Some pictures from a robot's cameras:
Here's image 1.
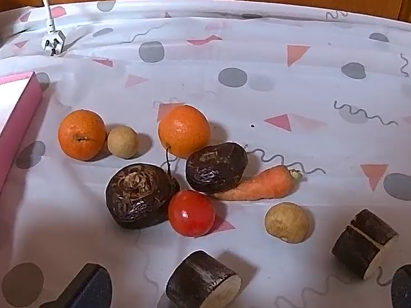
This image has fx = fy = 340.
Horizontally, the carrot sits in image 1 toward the right.
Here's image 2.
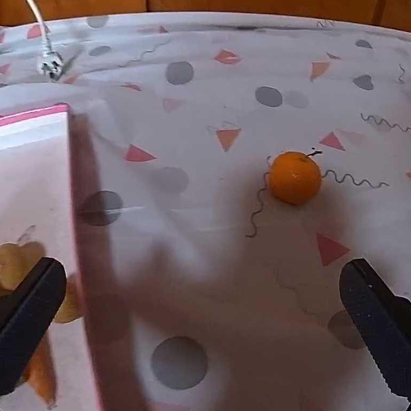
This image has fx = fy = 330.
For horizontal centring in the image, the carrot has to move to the right.
